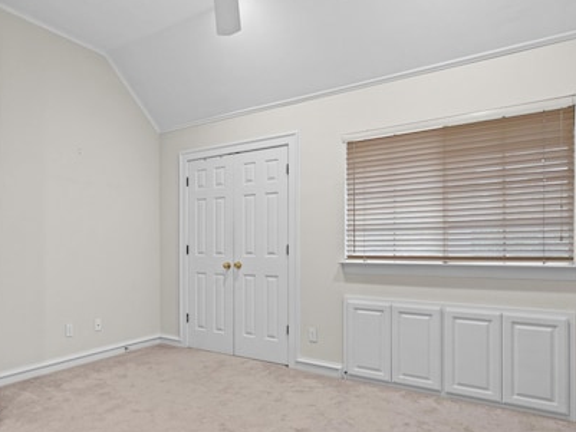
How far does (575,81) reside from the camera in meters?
3.13

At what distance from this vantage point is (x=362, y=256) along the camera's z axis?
3814 millimetres

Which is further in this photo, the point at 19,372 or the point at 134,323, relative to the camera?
the point at 134,323

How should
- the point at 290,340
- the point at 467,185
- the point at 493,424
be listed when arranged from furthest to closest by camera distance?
the point at 290,340 > the point at 467,185 > the point at 493,424

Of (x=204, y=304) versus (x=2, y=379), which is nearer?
(x=2, y=379)

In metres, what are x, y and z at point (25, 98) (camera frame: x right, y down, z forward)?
(-2.21, -0.99, 3.58)

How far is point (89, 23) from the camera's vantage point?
3.78 m

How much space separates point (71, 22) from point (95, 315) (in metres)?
2.64

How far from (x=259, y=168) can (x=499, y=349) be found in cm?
246

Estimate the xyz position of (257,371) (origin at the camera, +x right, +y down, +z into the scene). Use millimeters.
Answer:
(-278, 1380, 3910)

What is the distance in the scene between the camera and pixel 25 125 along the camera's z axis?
140 inches

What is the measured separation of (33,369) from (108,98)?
2.65 metres

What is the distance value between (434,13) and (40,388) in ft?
13.0

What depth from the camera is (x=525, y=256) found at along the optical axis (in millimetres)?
3215

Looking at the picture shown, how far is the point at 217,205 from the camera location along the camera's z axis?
457 cm

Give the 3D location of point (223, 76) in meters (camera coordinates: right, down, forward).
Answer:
(-0.62, -1.30, 4.22)

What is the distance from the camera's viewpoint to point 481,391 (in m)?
3.25

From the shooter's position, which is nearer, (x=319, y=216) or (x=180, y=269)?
(x=319, y=216)

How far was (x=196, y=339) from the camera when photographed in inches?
182

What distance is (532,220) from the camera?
3209mm

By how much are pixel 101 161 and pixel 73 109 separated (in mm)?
537

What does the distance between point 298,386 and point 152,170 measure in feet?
9.23

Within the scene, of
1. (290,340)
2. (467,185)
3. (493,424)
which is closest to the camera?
(493,424)
